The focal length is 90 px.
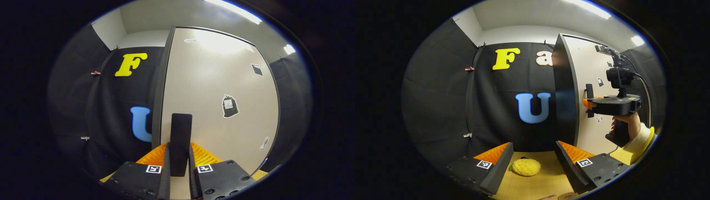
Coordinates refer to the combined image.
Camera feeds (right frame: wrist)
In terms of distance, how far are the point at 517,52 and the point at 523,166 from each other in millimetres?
1115

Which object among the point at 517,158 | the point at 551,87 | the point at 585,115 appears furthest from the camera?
the point at 551,87

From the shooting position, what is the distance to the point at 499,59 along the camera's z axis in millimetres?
760

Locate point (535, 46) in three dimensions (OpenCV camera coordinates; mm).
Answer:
(52, -753, 882)

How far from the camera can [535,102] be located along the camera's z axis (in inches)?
33.00

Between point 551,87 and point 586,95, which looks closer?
point 586,95

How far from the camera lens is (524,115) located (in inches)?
31.78

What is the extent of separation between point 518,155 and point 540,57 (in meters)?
1.18

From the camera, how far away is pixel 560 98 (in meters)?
0.56

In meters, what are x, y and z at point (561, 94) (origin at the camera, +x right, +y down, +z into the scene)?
(0.183, -0.044, 0.539)

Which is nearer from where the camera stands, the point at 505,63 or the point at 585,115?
the point at 585,115

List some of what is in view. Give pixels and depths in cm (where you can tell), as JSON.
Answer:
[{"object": "handle", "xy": [589, 90], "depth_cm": 28.7}, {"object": "wooden table", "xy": [546, 178]}, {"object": "round brownish disc", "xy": [568, 196]}, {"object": "cabinet", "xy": [566, 91], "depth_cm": 43.6}, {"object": "yellow plush fruit", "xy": [525, 166], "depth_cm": 40.0}]

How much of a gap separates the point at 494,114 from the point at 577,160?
2.523ft

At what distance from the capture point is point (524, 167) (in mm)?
390

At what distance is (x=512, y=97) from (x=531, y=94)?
0.17m

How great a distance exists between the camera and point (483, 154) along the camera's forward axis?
3.51 inches

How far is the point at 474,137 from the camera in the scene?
0.66m

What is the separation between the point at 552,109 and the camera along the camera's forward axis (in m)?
0.87
